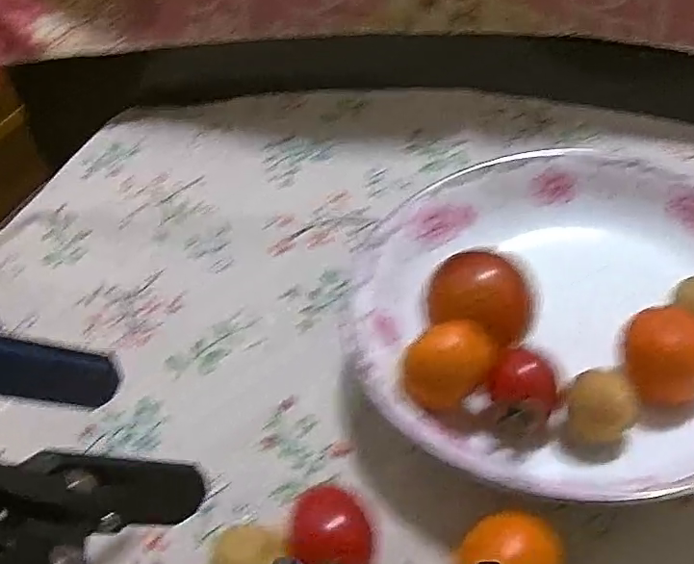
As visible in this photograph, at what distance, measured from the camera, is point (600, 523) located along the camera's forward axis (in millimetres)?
216

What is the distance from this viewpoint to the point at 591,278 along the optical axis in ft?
0.963

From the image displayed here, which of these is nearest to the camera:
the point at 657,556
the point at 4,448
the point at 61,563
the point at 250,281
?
the point at 61,563

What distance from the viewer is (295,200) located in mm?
379

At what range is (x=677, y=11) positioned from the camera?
1.102 feet

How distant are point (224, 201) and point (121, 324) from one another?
0.313 feet

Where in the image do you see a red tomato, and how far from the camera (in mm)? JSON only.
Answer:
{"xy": [332, 530], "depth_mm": 206}

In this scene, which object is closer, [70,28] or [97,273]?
[97,273]

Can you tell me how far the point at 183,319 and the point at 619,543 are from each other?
0.214m

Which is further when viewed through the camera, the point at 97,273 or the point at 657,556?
the point at 97,273

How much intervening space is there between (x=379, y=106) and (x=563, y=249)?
0.174 metres

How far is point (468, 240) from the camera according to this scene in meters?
0.313

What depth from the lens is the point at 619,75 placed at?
37.3 centimetres

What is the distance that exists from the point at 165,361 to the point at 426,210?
0.132 meters

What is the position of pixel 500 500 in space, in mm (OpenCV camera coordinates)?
(52, 74, 232)

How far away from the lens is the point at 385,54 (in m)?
0.423

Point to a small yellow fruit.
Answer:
(245, 562)

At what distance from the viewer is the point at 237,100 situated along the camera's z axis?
478mm

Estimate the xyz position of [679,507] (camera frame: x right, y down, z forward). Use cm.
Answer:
(11.2, 7.3, 21.4)
